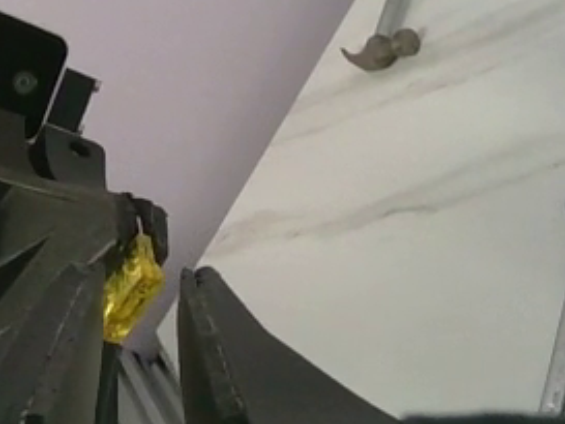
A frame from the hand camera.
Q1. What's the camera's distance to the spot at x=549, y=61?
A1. The spot at x=549, y=61 sits about 49.0 centimetres away.

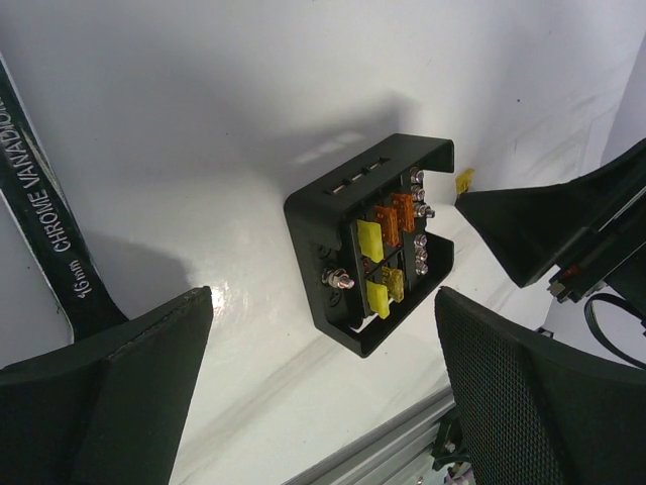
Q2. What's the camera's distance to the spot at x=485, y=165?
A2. The spot at x=485, y=165 sits about 30.3 centimetres away.

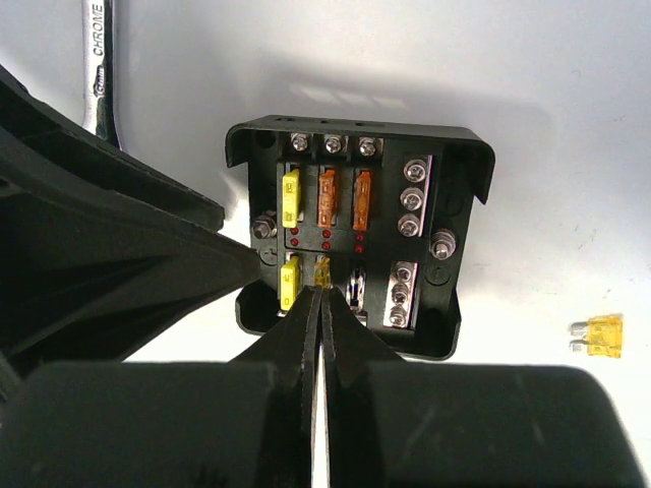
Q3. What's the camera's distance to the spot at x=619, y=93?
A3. The spot at x=619, y=93 sits about 13.6 centimetres away.

